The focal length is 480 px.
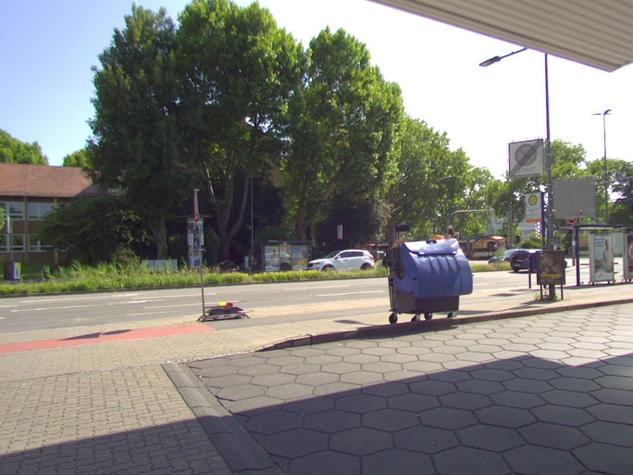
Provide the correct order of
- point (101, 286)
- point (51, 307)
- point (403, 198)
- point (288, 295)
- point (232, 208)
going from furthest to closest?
1. point (403, 198)
2. point (232, 208)
3. point (101, 286)
4. point (288, 295)
5. point (51, 307)

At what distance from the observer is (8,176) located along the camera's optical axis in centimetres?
6637

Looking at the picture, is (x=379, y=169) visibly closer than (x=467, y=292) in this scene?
No

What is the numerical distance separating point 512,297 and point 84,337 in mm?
10956

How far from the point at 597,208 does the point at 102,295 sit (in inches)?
722

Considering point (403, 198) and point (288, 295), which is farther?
point (403, 198)

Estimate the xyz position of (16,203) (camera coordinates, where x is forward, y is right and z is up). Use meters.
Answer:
(58.16, -33.79, 3.70)

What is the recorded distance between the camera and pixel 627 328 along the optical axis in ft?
25.0

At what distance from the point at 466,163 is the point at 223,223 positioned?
36.2 m

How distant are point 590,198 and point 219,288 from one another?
52.1 ft

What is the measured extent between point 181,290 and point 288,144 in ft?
74.2

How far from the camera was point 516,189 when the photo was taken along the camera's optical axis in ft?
243

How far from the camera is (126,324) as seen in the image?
39.4ft

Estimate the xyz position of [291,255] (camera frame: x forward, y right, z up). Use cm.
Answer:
(3583, -182, -132)

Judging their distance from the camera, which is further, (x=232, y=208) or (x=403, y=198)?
(x=403, y=198)

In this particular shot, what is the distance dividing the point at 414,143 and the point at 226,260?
97.4ft

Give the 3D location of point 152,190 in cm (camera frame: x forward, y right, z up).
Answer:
(3418, -1113, 318)

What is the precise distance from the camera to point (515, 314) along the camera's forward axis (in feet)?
29.6

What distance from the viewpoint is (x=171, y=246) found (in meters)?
40.8

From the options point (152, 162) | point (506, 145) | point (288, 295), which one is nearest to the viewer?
point (506, 145)

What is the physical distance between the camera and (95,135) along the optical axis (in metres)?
33.5

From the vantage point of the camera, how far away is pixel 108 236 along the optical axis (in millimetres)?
40303

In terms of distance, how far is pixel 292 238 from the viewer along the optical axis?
41.5m
